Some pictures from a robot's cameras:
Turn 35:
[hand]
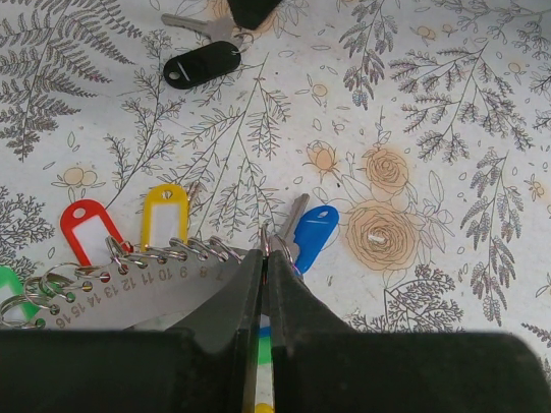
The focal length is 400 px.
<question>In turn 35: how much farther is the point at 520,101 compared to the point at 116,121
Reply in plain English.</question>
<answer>Compared with the point at 116,121, the point at 520,101 is farther from the lens by 2.0 in.</answer>
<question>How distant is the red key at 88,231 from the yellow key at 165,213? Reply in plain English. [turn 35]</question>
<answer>The Euclidean distance from the yellow key at 165,213 to the red key at 88,231 measures 1.5 in.</answer>
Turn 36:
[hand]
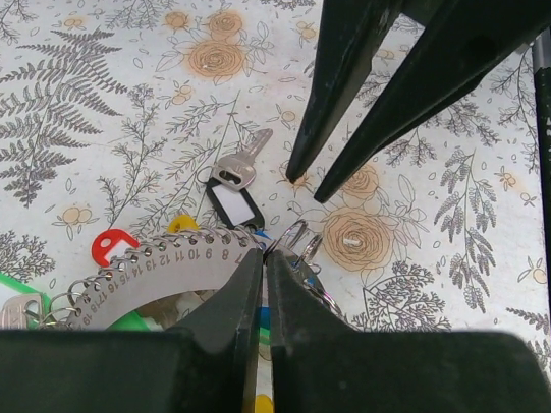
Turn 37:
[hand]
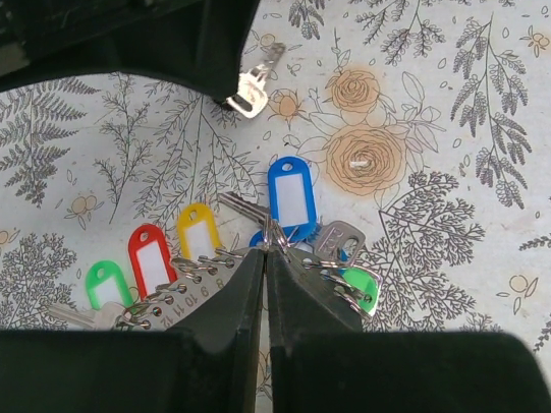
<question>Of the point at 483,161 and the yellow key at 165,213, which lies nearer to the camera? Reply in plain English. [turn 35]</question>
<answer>Measured from the camera, the closer of the point at 483,161 and the yellow key at 165,213 is the yellow key at 165,213.</answer>
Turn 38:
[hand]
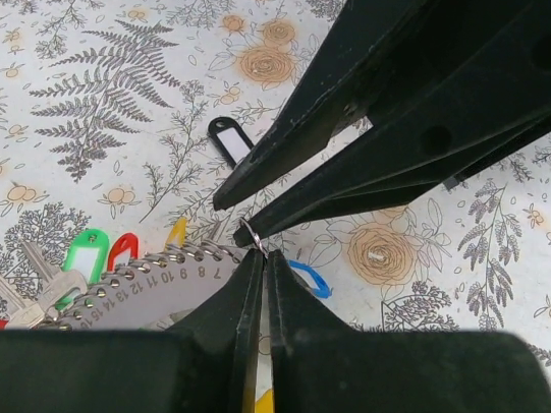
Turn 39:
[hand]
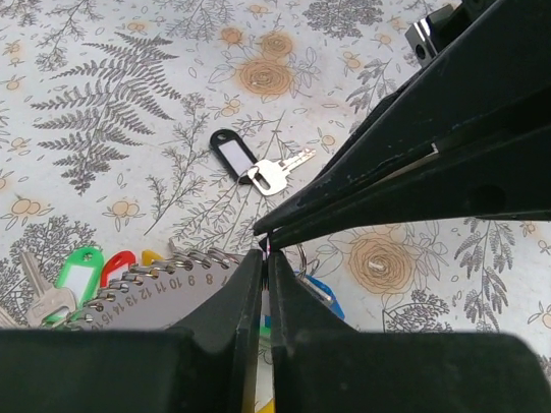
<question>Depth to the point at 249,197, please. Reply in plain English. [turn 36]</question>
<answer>Measured from the camera, the point at 249,197 is 9.2 in away.</answer>
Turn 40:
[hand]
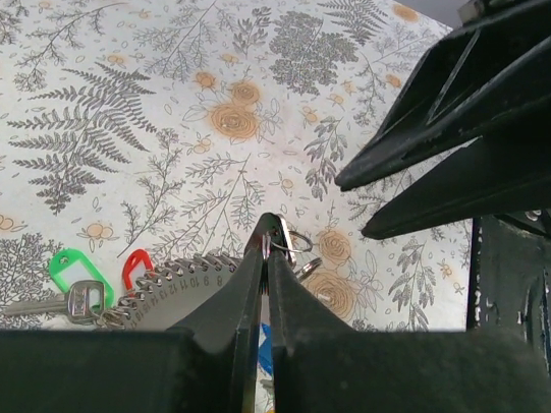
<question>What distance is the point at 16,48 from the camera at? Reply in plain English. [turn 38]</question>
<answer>The point at 16,48 has a depth from the camera of 11.7 in.</answer>
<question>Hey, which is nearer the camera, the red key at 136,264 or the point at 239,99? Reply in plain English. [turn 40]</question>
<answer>Between the red key at 136,264 and the point at 239,99, the one that comes first in depth is the red key at 136,264.</answer>
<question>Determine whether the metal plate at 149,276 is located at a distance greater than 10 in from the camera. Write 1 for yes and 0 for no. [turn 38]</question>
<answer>0</answer>
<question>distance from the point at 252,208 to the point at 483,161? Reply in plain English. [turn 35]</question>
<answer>The distance of the point at 252,208 from the point at 483,161 is about 5.8 in.</answer>
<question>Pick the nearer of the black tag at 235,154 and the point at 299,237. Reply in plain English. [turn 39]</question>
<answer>Of the black tag at 235,154 and the point at 299,237, the one in front from the camera's view is the point at 299,237.</answer>
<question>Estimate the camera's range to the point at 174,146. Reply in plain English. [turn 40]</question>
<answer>The depth at the point at 174,146 is 12.4 in.</answer>
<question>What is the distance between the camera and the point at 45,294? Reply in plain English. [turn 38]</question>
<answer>From the lens, the point at 45,294 is about 8.0 in away.</answer>
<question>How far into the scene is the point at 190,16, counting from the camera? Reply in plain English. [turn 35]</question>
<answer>The depth of the point at 190,16 is 9.9 in.</answer>
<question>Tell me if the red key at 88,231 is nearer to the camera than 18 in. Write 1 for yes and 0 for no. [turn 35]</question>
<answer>1</answer>
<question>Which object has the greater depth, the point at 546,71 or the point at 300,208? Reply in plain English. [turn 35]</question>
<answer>Checking the point at 546,71 against the point at 300,208, the farther from the camera turns out to be the point at 546,71.</answer>
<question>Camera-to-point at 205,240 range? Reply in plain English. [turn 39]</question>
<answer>The point at 205,240 has a depth from the camera of 9.4 in.</answer>
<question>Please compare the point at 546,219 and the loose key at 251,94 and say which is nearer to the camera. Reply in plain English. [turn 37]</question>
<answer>For the point at 546,219 versus the loose key at 251,94, closer to the camera is the point at 546,219.</answer>
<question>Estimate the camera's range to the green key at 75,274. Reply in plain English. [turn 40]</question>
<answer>Relative to the camera, the green key at 75,274 sits at a depth of 9.4 in.</answer>
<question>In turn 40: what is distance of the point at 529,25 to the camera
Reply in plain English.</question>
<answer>The distance between the lens and the point at 529,25 is 5.3 in.</answer>
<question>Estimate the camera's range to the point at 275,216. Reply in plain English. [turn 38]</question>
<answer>As far as I can tell, the point at 275,216 is 5.4 in from the camera.</answer>
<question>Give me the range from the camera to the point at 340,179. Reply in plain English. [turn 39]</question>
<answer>The camera sees the point at 340,179 at a depth of 4.6 in.</answer>
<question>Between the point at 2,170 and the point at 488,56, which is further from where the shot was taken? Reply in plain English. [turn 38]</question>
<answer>Of the two, the point at 488,56 and the point at 2,170, the farther is the point at 2,170.</answer>
